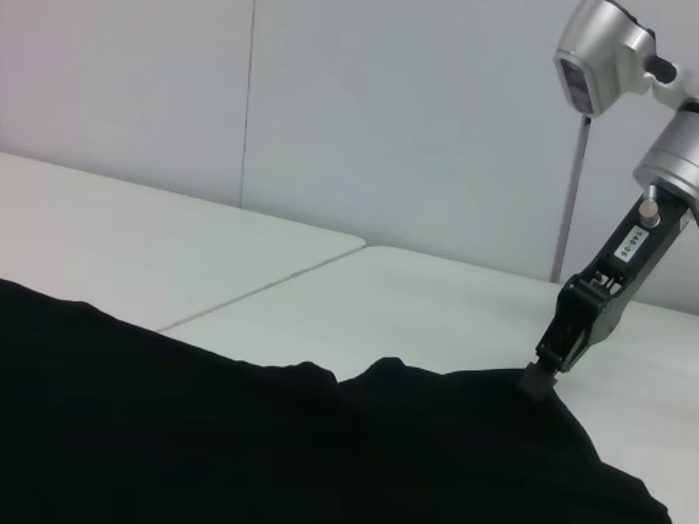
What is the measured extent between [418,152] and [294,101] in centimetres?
15.2

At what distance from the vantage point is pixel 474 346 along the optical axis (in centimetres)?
66.9

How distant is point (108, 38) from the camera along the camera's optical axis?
1.032 m

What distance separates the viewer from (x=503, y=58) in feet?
2.747

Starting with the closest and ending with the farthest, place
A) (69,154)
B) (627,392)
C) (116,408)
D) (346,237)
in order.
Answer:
(116,408) < (627,392) < (346,237) < (69,154)

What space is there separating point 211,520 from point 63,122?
796mm

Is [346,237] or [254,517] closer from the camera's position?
[254,517]

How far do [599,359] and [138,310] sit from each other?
13.86 inches

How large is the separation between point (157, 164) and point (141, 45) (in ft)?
0.448

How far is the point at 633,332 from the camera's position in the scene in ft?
2.436

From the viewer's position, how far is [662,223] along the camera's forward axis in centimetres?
49.8

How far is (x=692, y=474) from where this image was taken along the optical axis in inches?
20.00

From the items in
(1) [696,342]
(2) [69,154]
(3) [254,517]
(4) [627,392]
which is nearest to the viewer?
(3) [254,517]

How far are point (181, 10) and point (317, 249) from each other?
1.070 feet

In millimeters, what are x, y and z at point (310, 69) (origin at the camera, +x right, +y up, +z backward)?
(-41, 203, -930)

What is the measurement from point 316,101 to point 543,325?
360mm

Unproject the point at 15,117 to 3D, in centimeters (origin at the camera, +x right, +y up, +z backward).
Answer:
(-42.5, 18.4, -111.5)

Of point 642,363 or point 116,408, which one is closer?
point 116,408

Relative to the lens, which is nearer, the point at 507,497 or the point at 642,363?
the point at 507,497

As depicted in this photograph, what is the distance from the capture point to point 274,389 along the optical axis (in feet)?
1.764

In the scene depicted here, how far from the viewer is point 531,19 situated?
0.818 metres

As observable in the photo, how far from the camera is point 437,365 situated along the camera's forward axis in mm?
624

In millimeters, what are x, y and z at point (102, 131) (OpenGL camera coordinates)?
(-300, 159, -1064)
